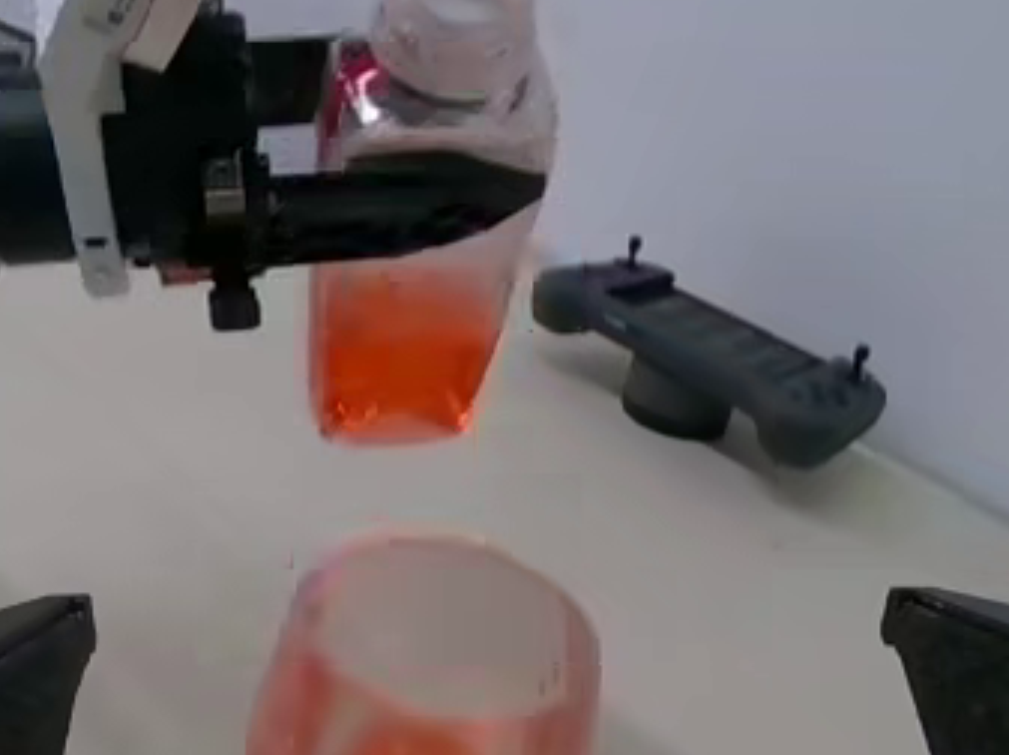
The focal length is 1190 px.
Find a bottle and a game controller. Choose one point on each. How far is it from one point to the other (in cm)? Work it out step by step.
Bottle: pixel (408, 343), depth ≈ 32.1 cm
Game controller: pixel (714, 373), depth ≈ 62.9 cm
Offset in the image plane ≈ 17.4 cm
Depth offset = 62.9 - 32.1 = 30.8 cm
Distance = sqrt(offset in the image plane^2 + depth offset^2) = sqrt(17.4^2 + 30.8^2) = 35.4 cm
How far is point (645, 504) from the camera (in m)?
0.597
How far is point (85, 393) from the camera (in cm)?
59.3
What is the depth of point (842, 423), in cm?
59.3
